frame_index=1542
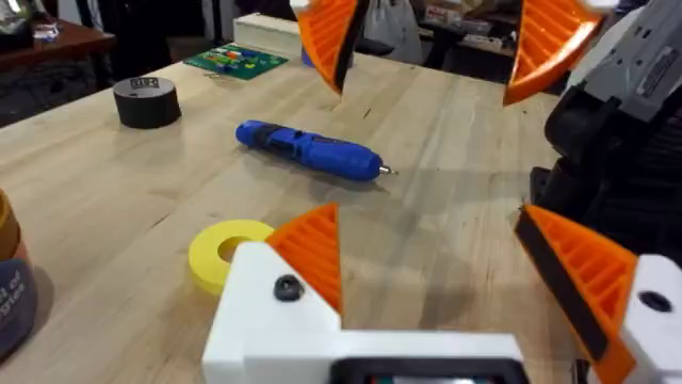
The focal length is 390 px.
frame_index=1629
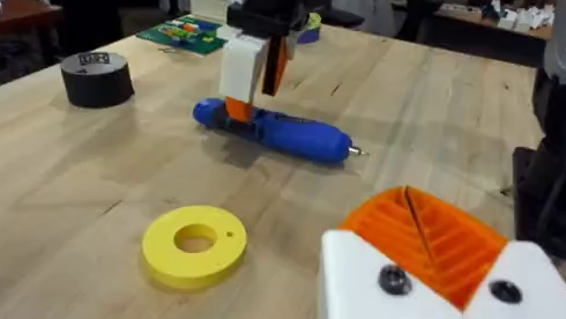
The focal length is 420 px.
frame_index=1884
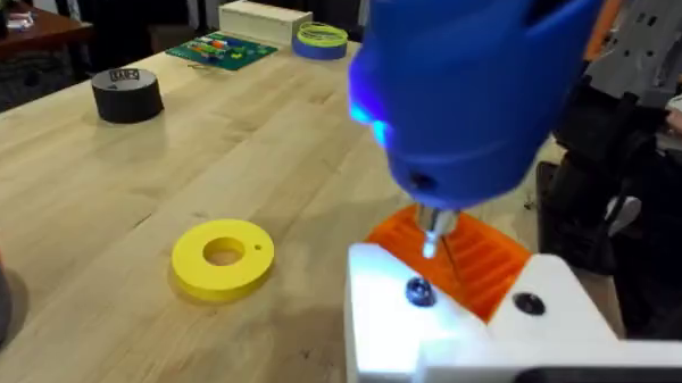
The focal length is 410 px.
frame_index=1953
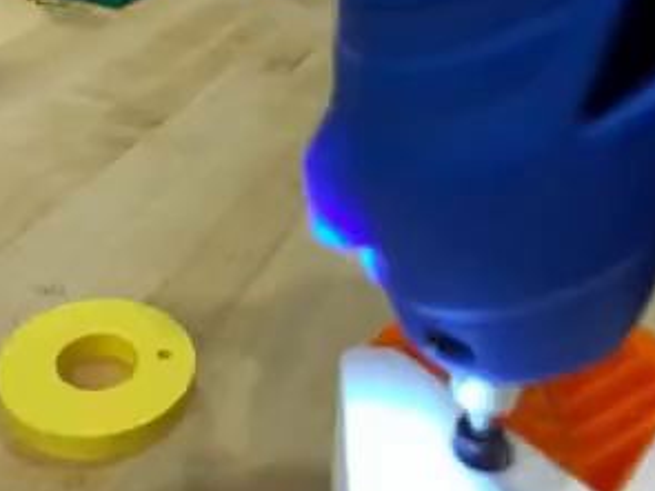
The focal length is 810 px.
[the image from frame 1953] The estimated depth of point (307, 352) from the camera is 40.8 centimeters.
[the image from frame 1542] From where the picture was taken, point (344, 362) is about 9.7 centimeters away.
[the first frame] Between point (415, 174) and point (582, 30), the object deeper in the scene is point (415, 174).
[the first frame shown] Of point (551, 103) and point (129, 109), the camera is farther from point (551, 103).
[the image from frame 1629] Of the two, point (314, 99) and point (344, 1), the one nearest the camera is point (314, 99).
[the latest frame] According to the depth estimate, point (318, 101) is 64.3 centimeters from the camera.
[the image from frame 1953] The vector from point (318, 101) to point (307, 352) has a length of 29.0 centimeters.
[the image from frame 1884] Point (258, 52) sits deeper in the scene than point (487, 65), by 76.4 centimeters.
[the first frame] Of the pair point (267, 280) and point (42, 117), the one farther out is point (42, 117).
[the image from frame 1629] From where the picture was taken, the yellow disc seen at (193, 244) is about 37.9 centimeters away.
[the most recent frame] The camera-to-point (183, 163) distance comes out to 54.4 centimeters.
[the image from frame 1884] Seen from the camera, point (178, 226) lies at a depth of 40.7 centimeters.
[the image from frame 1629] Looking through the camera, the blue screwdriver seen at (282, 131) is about 49.8 centimeters away.
